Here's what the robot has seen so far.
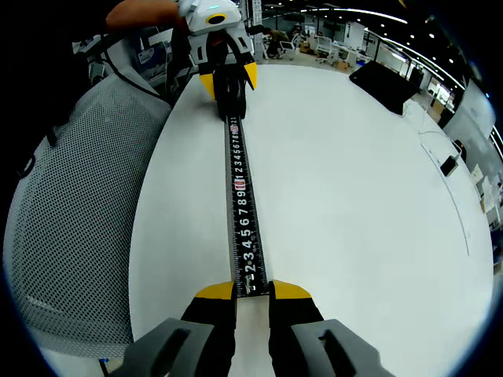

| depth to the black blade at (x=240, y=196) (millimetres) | 160 |
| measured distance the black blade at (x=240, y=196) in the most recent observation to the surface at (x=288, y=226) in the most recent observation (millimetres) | 54 |
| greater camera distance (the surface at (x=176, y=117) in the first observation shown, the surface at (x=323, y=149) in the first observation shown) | surface at (x=176, y=117) in the first observation shown |
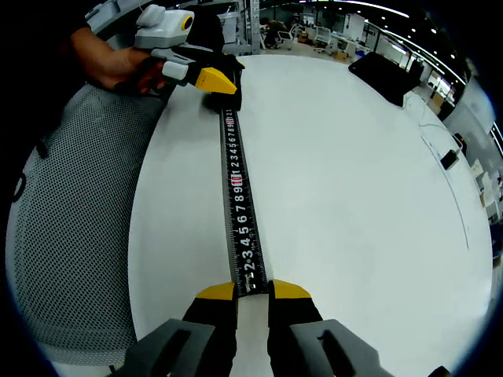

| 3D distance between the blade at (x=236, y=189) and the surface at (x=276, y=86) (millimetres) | 243 |
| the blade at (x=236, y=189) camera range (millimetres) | 151 |
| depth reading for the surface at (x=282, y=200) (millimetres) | 161 |
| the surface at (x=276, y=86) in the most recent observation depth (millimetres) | 264 |
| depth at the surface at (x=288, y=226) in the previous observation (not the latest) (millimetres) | 152 |
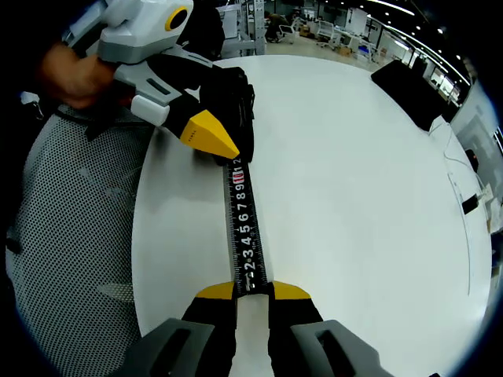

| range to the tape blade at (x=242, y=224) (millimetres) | 124 |
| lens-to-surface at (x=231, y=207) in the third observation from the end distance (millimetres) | 156 |
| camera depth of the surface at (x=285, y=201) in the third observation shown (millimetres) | 156 |
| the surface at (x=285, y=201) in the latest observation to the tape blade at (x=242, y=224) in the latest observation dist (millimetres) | 52 |
